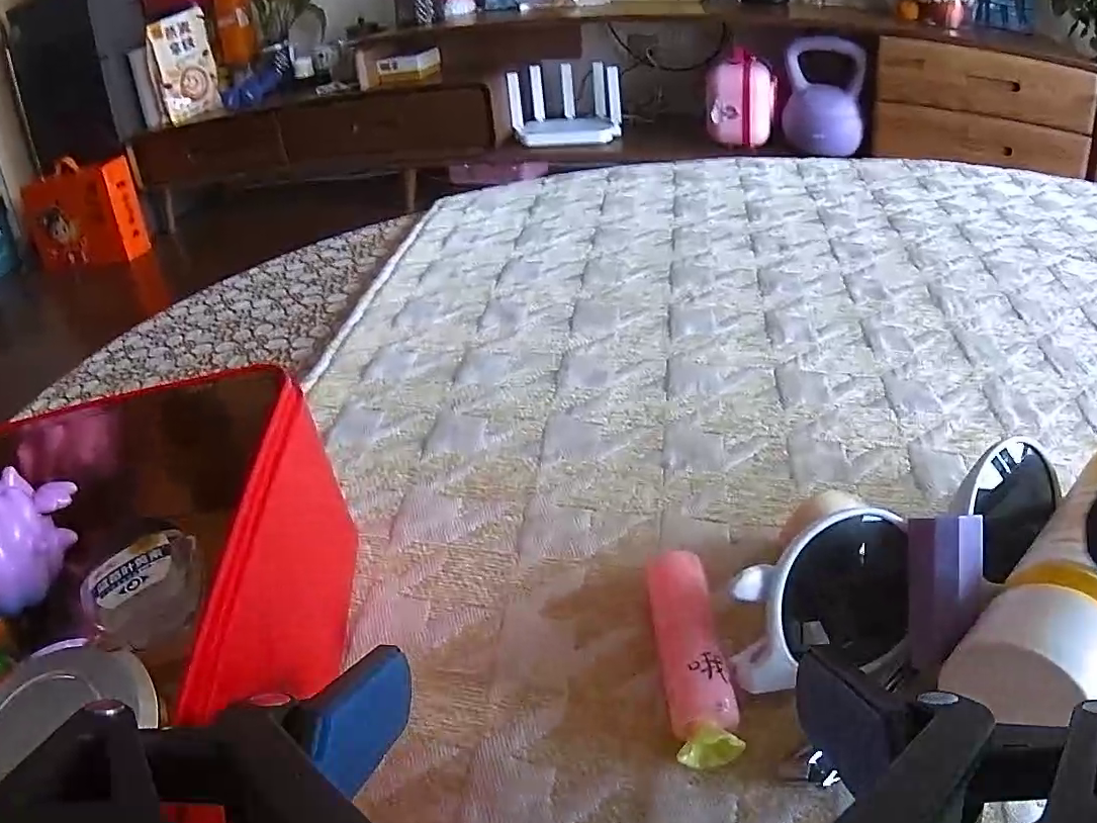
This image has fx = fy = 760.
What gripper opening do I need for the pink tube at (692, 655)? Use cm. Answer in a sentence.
The width across the pink tube at (692, 655) works out to 1.5 centimetres.
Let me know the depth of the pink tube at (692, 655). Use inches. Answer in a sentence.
Looking through the camera, the pink tube at (692, 655) is about 7.0 inches away.
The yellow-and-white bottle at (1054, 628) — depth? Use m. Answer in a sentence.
In camera coordinates, the yellow-and-white bottle at (1054, 628) has a depth of 0.138 metres.
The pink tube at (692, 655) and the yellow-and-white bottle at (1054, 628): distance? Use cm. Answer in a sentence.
The distance separating the pink tube at (692, 655) and the yellow-and-white bottle at (1054, 628) is roughly 8.5 centimetres.
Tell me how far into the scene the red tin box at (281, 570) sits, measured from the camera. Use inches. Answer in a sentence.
Relative to the camera, the red tin box at (281, 570) sits at a depth of 6.5 inches.
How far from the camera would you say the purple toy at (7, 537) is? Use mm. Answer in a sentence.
Along the camera's viewing axis, the purple toy at (7, 537) is 185 millimetres out.
